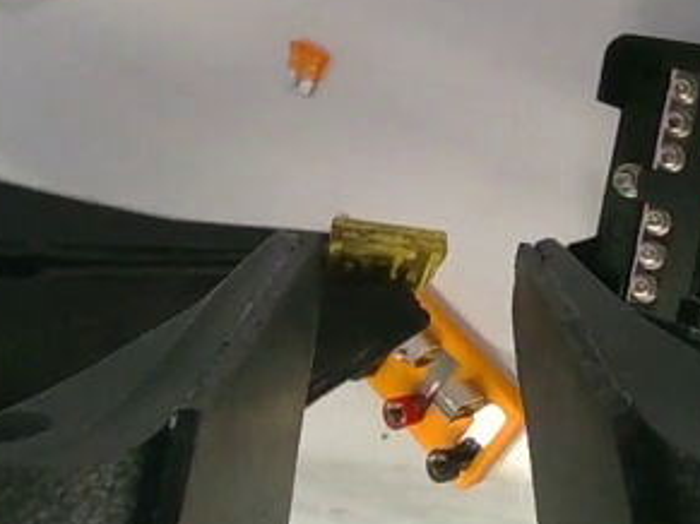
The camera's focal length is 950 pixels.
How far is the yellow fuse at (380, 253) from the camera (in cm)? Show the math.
Physical size ≈ 1.9 cm
Edge pixels: (331, 246), (440, 262)
Size in pixels = √((440 − 331)² + (262 − 246)²) = 110 px
Depth = focal length × physical size / size in pixels = 950 × 1.9 / 110 = 16.4 cm
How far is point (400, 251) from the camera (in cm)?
15.7
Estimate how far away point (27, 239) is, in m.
0.15
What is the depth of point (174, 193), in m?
0.43
